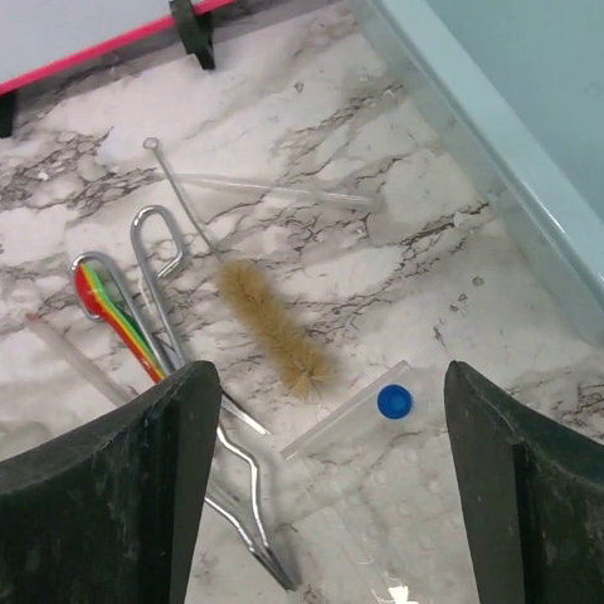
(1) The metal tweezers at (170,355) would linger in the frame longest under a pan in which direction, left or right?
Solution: left
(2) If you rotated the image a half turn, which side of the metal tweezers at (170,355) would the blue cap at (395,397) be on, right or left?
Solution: left
